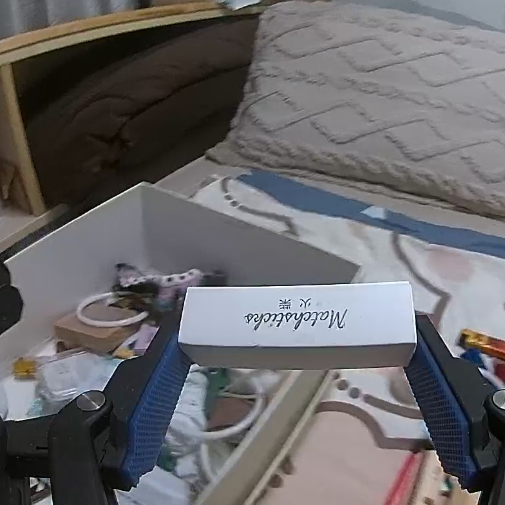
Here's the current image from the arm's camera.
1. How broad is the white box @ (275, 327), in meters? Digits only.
0.023
